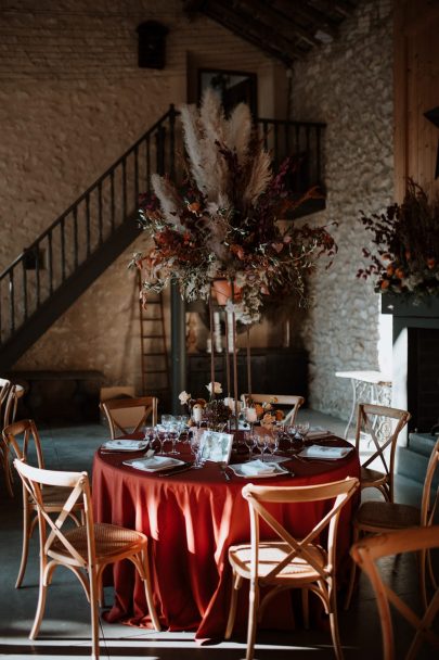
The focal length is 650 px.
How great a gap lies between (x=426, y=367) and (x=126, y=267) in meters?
4.89

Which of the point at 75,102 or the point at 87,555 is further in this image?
the point at 75,102

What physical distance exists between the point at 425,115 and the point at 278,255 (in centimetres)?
301

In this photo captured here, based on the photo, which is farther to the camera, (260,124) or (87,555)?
(260,124)

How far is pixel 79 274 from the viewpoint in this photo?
8.02 metres

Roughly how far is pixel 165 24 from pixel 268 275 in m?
7.56

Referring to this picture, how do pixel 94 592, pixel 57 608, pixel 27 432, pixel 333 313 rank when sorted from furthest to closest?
pixel 333 313
pixel 27 432
pixel 57 608
pixel 94 592

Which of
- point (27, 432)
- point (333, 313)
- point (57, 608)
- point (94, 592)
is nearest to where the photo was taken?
point (94, 592)

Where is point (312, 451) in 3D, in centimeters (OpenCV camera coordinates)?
(49, 64, 345)

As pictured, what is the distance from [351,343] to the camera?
27.4 ft

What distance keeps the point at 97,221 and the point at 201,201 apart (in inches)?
249

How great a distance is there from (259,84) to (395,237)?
18.7ft

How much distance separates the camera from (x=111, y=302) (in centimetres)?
940

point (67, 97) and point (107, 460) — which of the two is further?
point (67, 97)

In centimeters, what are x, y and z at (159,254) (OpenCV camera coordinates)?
(-31, -39, 339)

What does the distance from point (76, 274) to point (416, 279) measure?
4370 mm

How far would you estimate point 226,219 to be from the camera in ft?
10.5

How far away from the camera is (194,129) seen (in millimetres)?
3301

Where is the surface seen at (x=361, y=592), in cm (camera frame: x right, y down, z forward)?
(75, 138, 342)

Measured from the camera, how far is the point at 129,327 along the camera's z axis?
9.48m

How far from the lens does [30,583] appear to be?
11.7ft

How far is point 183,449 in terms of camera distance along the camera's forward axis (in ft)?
11.8

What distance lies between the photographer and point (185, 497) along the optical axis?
293 cm
